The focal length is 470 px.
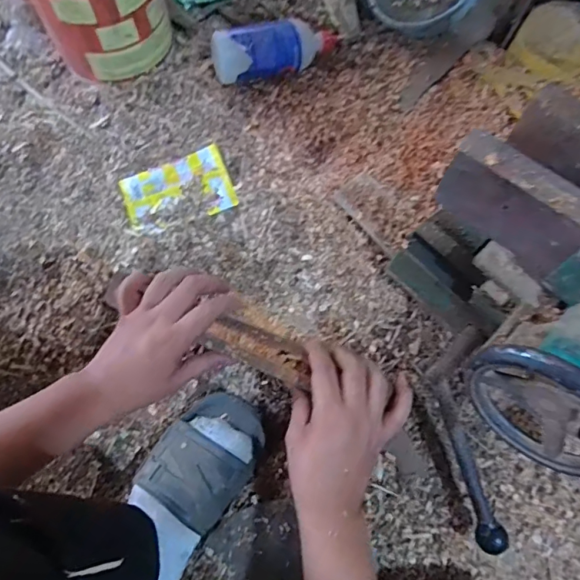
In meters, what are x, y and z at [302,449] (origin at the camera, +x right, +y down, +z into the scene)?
(0.011, 0.145, 0.429)

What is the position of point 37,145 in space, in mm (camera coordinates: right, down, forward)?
(-383, -220, 713)

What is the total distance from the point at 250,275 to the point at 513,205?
35.8cm

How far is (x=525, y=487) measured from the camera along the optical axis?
52.2 cm

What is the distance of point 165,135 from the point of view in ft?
2.337

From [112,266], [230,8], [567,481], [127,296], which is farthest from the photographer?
[230,8]

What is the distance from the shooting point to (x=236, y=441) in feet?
1.769

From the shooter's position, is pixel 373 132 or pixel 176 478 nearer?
pixel 176 478

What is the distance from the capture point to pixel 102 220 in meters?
0.657

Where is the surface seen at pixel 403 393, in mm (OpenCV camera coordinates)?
(107, 97, 442)

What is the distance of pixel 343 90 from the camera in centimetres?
72.5

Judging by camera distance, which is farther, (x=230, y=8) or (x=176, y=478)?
(x=230, y=8)

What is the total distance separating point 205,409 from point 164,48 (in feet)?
1.878

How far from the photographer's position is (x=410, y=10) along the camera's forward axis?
80.0cm

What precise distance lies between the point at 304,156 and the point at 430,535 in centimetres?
51.6

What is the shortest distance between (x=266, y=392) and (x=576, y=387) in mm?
366

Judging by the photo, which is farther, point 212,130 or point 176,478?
point 212,130

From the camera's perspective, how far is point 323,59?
75.0cm

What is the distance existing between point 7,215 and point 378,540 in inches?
25.61

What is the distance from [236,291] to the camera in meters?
0.646

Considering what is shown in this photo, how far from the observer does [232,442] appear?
538mm

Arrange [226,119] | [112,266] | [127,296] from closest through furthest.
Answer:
[127,296] < [112,266] < [226,119]

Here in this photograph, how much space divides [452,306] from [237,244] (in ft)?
1.005
